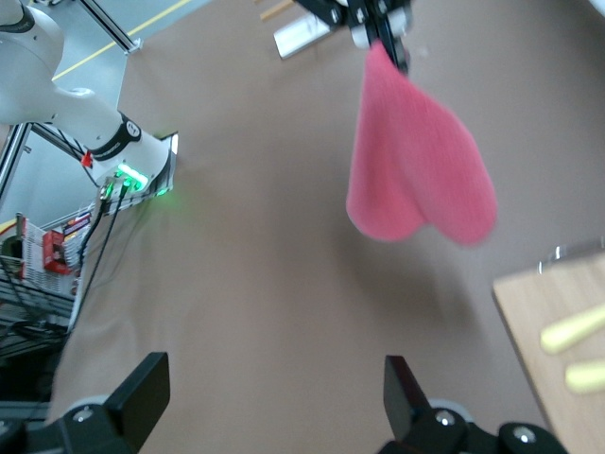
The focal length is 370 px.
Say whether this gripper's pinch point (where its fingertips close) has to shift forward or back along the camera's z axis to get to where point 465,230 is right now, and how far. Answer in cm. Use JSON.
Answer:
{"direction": "forward", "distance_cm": 17.4}

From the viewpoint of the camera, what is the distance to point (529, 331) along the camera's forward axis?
1.518 ft

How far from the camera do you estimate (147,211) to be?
0.885 meters

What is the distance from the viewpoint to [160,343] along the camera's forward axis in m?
0.699

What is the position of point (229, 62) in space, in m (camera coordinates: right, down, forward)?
(-0.213, -0.467, 1.027)

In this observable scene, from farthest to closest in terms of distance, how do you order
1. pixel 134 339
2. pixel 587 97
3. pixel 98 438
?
pixel 134 339, pixel 587 97, pixel 98 438

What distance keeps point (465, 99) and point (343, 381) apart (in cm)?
53.3

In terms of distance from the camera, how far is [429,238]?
0.579 meters

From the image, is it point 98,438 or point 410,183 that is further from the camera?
point 410,183

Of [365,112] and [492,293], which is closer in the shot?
[365,112]

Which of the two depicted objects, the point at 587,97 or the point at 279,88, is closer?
the point at 587,97

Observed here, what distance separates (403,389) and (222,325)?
0.584 m

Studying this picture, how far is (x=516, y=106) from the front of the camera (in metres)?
0.618

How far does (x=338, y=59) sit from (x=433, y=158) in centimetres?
62.5

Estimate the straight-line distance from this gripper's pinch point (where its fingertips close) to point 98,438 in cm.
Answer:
8.3

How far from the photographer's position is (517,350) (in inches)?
18.44

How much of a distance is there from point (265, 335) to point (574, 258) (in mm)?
471

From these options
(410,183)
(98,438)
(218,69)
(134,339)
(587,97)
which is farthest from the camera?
(218,69)

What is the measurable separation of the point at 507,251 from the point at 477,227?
239mm

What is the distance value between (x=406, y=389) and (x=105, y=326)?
0.815 m

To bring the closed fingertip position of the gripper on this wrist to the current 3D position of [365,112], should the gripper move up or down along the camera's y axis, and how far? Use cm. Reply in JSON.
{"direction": "up", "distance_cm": 16.5}

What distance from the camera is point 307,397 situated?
549 millimetres

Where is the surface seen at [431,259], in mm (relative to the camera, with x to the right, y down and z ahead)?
(195, 48, 563)

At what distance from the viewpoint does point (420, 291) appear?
1.803 feet

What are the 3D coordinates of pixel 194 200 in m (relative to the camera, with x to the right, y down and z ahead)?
(-0.253, -0.063, 0.835)

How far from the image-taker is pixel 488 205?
1.054 ft

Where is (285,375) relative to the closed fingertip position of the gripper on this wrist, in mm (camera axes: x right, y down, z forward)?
(-19, 173, 412)
